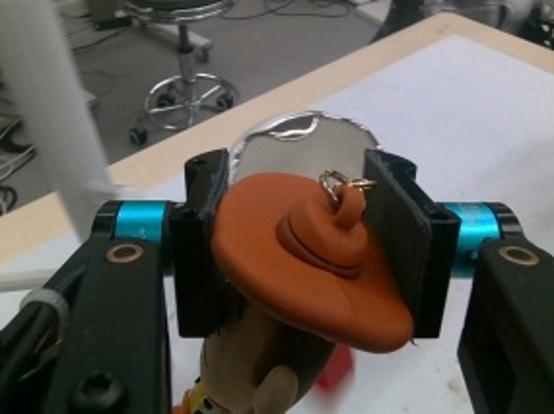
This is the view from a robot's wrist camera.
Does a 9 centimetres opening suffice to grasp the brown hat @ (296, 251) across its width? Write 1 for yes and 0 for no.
1
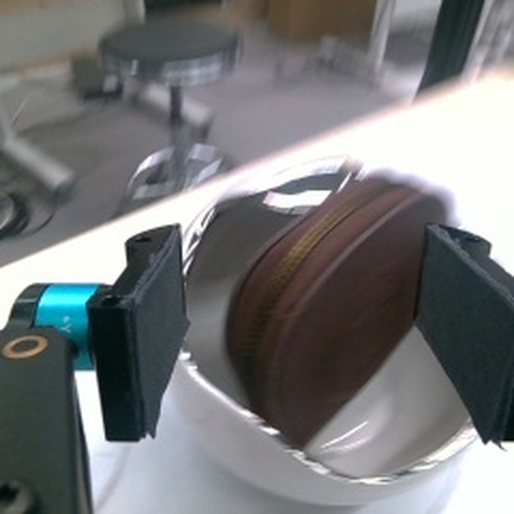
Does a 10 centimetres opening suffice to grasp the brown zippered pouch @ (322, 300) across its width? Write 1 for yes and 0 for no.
1
